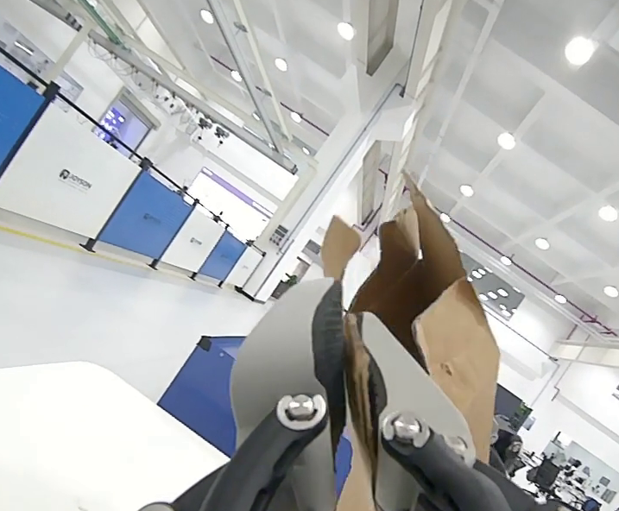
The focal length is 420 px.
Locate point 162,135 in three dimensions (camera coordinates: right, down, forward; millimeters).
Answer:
(-2187, -1770, 6733)

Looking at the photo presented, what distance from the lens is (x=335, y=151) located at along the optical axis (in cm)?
572.6

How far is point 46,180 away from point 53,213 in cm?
34.2

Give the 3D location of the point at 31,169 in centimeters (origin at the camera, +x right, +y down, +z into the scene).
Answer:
(-213.1, -65.2, 344.8)

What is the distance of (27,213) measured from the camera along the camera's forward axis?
3592 mm

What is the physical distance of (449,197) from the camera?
711.3 cm

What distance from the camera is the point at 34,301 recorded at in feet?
8.267

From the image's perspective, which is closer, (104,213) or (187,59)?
(104,213)

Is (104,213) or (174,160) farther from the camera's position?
(174,160)

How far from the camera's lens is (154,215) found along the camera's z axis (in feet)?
16.045

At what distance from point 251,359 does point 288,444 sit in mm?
34

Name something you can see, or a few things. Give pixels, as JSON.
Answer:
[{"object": "carton", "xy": [448, 323]}]

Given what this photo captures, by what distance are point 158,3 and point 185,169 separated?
2179 millimetres

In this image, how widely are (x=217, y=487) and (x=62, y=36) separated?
6.935 metres

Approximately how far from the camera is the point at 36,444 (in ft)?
1.503

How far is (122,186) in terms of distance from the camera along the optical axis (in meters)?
4.361

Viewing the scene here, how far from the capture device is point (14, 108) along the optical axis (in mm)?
3085

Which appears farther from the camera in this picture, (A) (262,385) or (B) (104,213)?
(B) (104,213)
